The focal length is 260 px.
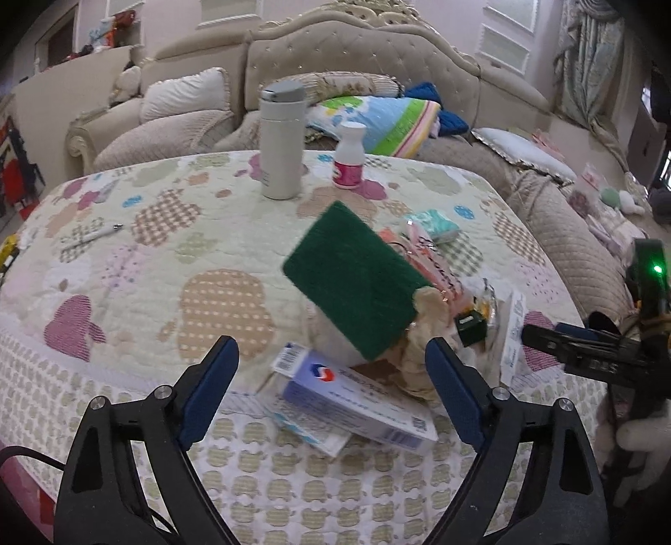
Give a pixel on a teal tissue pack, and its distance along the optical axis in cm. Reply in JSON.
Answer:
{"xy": [436, 224], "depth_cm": 30.7}

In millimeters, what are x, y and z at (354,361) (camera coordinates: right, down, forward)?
(19, 73, 207)

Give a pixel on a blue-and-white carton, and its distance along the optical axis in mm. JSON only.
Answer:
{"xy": [357, 390], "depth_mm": 163}

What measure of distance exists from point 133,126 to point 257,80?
2.838ft

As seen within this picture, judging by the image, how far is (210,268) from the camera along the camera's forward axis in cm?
27.0

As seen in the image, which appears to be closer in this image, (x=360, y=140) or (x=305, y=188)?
(x=360, y=140)

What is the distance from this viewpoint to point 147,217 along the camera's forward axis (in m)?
0.321

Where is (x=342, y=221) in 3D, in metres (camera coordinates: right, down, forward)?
(0.007, -0.036, 0.176)

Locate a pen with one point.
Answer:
(101,233)

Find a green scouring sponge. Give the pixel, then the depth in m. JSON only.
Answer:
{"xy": [352, 277], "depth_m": 0.172}

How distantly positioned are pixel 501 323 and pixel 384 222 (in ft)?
0.675

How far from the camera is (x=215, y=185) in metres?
0.388

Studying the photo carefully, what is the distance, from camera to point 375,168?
0.474 metres

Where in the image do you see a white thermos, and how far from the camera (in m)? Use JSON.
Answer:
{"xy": [281, 143], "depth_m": 0.304}

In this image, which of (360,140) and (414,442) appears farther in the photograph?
(360,140)

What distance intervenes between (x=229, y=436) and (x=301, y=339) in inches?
4.23

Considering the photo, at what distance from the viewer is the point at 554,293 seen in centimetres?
29.6

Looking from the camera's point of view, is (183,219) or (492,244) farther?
(492,244)

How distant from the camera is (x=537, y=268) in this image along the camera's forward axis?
1.086ft

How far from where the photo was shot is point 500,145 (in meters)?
1.144

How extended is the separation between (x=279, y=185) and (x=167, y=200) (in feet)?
0.645

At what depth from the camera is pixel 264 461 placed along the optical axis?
15.1 cm

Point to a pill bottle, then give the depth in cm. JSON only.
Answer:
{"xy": [350, 157], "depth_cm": 36.9}
